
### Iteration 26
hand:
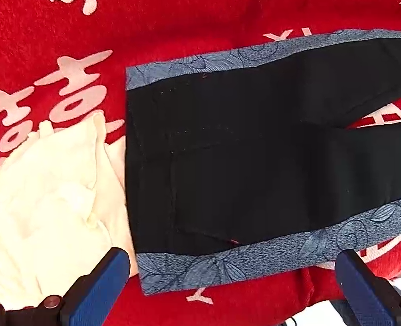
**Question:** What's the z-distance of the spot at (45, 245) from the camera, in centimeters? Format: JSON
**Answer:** {"answer_cm": 34.0}


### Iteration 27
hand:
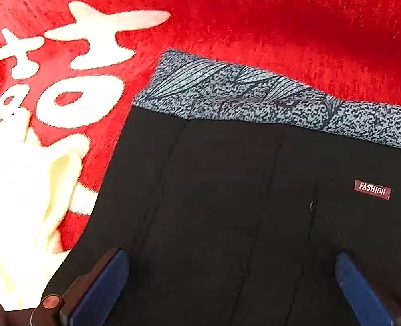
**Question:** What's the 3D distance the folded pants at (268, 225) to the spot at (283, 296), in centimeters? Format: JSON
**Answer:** {"answer_cm": 3.6}

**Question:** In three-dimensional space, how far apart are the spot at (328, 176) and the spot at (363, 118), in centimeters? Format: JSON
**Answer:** {"answer_cm": 3.8}

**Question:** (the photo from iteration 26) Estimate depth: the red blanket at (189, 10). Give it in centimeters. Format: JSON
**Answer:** {"answer_cm": 38.1}

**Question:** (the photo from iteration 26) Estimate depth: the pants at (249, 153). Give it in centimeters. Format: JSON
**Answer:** {"answer_cm": 33.8}

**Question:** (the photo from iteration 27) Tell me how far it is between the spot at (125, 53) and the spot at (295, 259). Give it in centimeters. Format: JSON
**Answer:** {"answer_cm": 23.5}

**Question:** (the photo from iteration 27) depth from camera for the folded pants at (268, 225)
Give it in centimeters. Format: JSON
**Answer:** {"answer_cm": 11.6}

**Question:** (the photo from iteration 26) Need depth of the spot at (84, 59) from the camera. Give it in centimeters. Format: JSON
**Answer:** {"answer_cm": 43.5}

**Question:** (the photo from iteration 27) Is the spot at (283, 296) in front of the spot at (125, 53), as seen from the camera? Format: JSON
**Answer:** {"answer": true}

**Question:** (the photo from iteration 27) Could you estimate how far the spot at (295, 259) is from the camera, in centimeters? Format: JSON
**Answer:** {"answer_cm": 10.6}

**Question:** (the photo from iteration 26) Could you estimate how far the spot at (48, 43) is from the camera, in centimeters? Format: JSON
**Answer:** {"answer_cm": 36.9}

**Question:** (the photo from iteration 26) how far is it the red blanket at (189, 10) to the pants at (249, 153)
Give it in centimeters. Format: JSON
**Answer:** {"answer_cm": 28.1}

